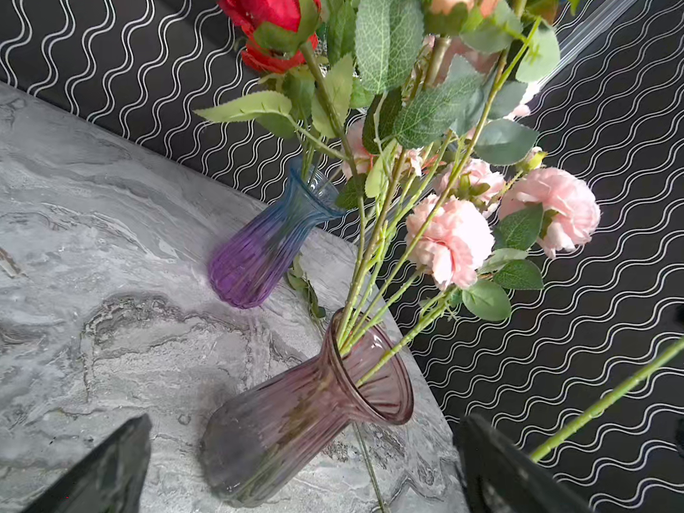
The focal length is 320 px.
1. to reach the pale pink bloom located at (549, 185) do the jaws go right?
yep
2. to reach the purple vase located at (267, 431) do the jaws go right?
nope
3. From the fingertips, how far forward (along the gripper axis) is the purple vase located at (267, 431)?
Ignoring sideways offset, the purple vase located at (267, 431) is ahead of the fingertips along the approach axis by 12.9 cm.
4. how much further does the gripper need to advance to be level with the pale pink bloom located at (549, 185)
Depth-wise, along the approach, the pale pink bloom located at (549, 185) lies in front of the fingers by 20.6 cm.
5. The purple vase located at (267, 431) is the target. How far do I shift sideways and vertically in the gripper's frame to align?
The in-plane displacement from the gripper axis to the purple vase located at (267, 431) amounts to 3.6 cm to the left and 17.5 cm down.
